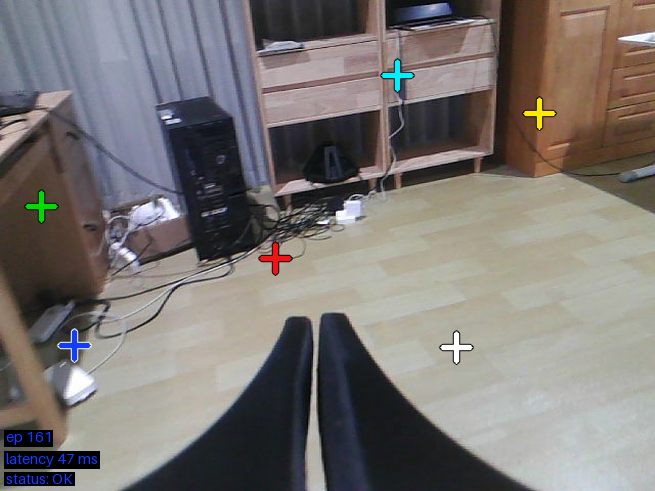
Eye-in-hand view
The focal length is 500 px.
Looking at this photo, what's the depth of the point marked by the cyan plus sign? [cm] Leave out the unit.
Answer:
236
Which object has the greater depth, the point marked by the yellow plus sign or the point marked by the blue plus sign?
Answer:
point marked by the yellow plus sign
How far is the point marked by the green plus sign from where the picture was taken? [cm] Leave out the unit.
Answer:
182
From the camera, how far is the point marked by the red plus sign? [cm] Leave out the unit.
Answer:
211
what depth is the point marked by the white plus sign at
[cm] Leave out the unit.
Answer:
149
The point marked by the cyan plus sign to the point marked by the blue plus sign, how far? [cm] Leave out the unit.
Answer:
174
